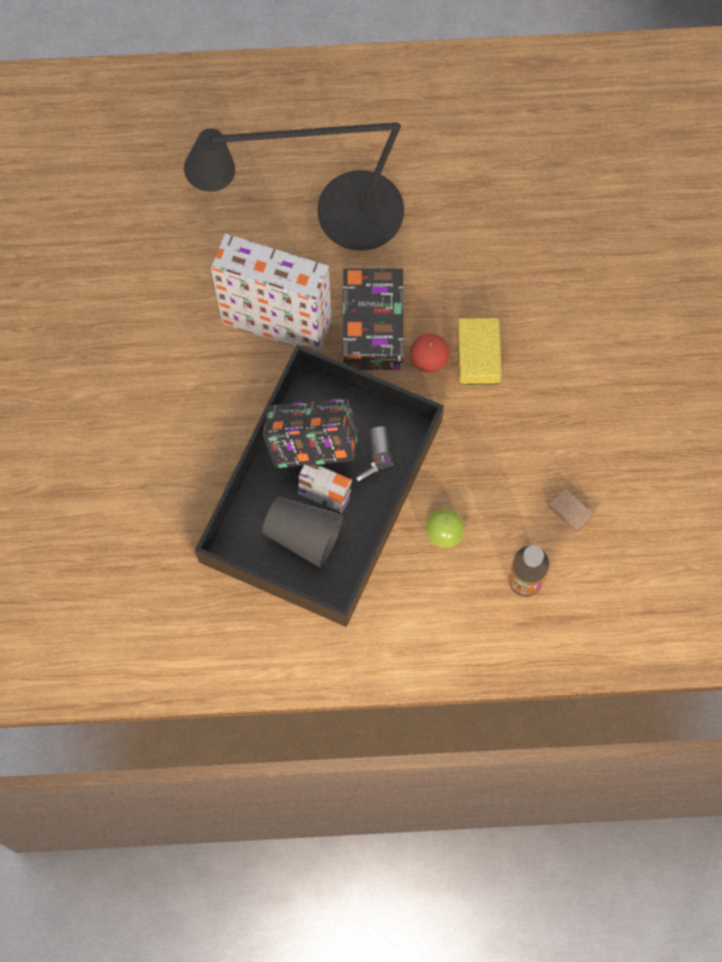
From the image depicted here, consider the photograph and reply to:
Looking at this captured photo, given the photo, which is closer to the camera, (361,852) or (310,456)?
(310,456)

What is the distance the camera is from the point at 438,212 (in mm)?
3042

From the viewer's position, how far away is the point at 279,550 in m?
2.856

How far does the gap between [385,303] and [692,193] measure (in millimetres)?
579

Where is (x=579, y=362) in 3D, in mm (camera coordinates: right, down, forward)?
(362, -197, 2957)

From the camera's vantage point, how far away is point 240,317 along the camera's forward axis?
2.923m

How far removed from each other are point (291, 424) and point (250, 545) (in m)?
0.219

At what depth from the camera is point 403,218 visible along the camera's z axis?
3039mm

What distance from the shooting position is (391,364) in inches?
115.25

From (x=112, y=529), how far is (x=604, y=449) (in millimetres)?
808

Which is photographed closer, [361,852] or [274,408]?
[274,408]

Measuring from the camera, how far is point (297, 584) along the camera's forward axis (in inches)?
111.78

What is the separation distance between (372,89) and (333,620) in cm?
95.5

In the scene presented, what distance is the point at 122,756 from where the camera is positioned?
3.461m

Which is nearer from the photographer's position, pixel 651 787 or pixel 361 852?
pixel 651 787

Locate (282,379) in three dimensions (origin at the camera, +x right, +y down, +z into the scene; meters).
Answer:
(-0.126, -0.164, 2.870)

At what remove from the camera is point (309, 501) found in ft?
9.455
